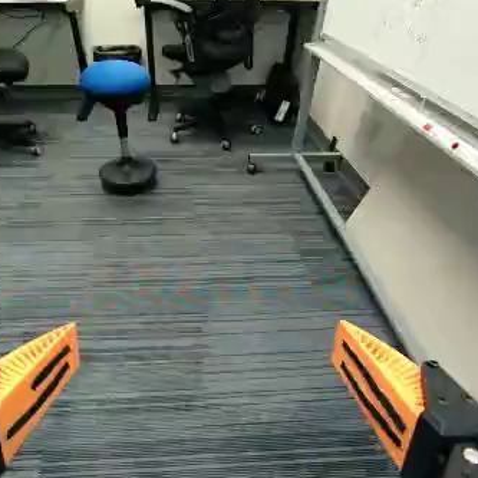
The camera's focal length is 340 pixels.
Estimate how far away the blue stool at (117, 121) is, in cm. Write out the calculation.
Real size ≈ 61.7 cm
Edge pixels: (113, 61), (123, 194)
Size in the image = √((123 - 113)² + (194 - 61)²) = 133 px
Distance = focal length × real size / size in the image = 340 × 61.7 / 133 = 157.7 cm
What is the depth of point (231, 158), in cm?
217.2
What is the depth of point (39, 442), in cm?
91.6
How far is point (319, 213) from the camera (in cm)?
172.3
